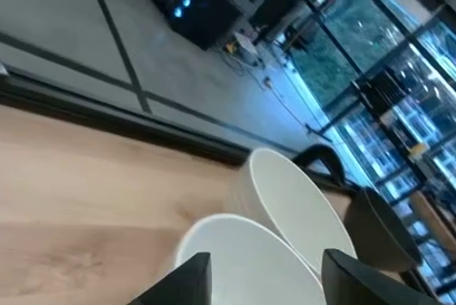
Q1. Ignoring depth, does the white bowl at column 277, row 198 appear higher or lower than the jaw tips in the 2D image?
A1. higher

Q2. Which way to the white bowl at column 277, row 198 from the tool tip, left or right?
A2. right

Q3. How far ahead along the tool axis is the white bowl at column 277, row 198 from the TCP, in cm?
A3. 26.5 centimetres

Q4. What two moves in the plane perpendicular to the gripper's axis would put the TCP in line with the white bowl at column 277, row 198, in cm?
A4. right: 3.7 centimetres, down: 7.0 centimetres

